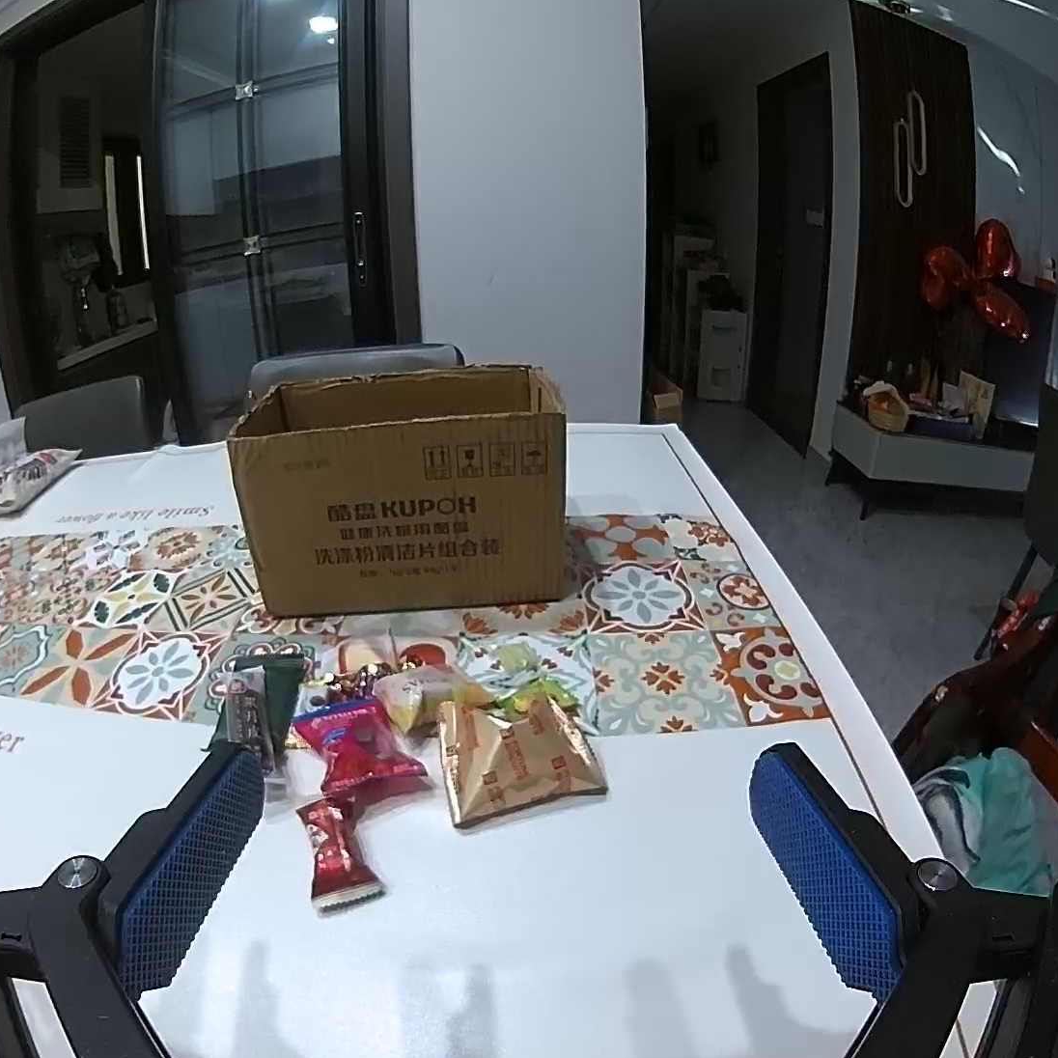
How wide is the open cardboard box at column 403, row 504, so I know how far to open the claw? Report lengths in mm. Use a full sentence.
The width of the open cardboard box at column 403, row 504 is 228 millimeters.
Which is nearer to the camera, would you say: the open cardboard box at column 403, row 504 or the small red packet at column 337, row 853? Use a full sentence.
Between the small red packet at column 337, row 853 and the open cardboard box at column 403, row 504, the nearer to the camera turns out to be the small red packet.
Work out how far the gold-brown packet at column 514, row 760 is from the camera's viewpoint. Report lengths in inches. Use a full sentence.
Along the camera's viewing axis, the gold-brown packet at column 514, row 760 is 11.2 inches out.
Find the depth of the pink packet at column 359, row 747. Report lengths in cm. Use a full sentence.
In this image, the depth of the pink packet at column 359, row 747 is roughly 30.0 centimeters.
